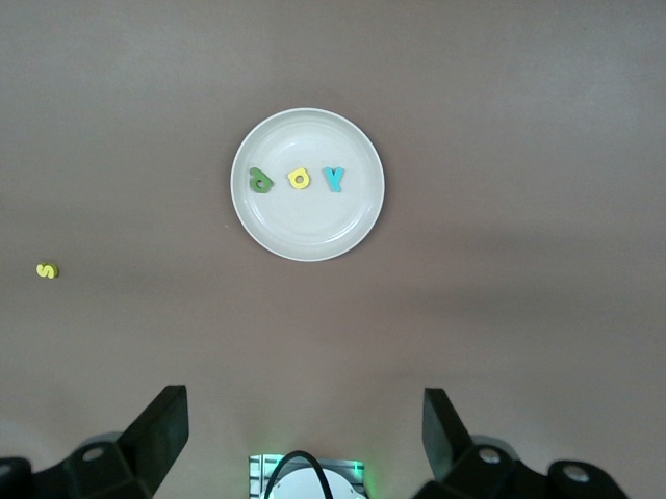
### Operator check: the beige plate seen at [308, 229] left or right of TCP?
left

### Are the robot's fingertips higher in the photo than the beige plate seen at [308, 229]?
no

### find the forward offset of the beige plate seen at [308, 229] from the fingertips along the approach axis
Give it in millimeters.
399

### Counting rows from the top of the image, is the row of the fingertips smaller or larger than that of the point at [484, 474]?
smaller

